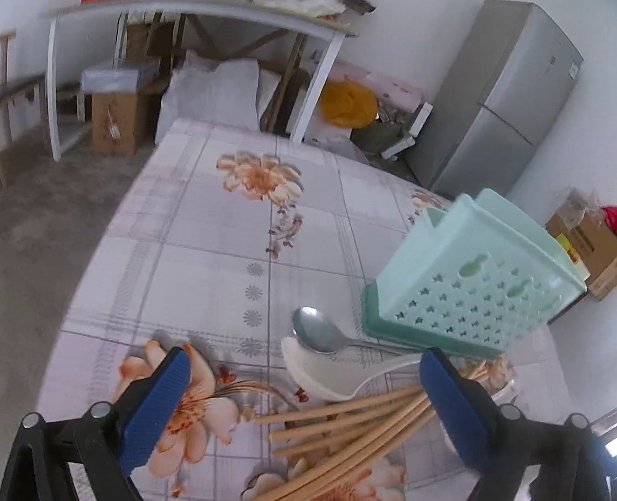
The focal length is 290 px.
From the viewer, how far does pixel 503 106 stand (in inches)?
48.85

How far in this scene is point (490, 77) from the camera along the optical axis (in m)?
1.195

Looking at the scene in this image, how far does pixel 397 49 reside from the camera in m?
1.548

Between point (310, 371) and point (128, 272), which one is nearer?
point (310, 371)

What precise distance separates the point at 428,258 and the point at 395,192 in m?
0.292

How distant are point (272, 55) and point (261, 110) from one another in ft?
1.932

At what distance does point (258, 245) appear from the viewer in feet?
0.859

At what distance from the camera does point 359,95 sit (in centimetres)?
142.9

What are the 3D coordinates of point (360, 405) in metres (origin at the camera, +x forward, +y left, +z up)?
(0.178, -0.037, -0.108)

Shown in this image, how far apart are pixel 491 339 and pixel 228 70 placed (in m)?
1.389

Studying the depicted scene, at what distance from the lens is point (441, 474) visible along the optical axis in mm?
154

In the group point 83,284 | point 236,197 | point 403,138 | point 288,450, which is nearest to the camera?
point 288,450

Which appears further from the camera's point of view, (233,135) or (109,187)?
(109,187)

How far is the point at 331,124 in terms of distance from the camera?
1.497 m

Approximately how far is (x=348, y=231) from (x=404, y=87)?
1.779 metres

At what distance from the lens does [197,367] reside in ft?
0.538

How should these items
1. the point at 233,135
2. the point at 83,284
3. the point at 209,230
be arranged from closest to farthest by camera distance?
the point at 83,284
the point at 209,230
the point at 233,135

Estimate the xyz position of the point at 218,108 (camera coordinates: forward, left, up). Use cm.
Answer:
(119.4, 41.9, 68.0)

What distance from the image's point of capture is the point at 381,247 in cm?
32.9

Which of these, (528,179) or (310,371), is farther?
(528,179)

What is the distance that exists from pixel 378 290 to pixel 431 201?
1.030 feet

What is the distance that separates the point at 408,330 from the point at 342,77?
1725mm

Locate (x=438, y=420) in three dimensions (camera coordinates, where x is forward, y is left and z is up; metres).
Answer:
(0.190, -0.110, -0.139)
